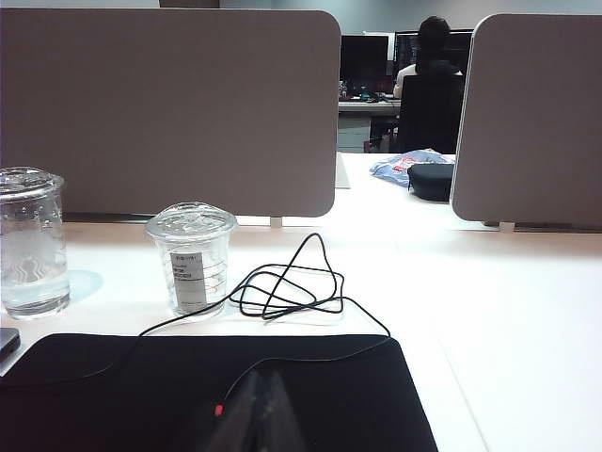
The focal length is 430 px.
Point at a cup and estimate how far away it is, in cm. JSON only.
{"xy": [191, 231], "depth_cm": 43.8}
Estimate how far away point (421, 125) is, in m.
3.366
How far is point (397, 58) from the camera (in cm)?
444.6
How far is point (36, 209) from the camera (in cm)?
43.9
